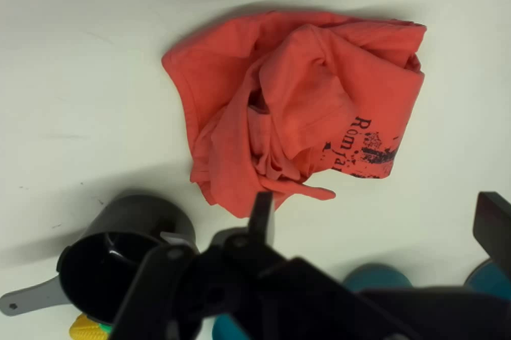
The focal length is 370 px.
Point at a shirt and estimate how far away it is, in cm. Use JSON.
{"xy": [303, 91], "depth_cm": 32.3}
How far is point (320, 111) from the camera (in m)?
0.324
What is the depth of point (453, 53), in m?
0.394
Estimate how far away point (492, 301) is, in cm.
9.2
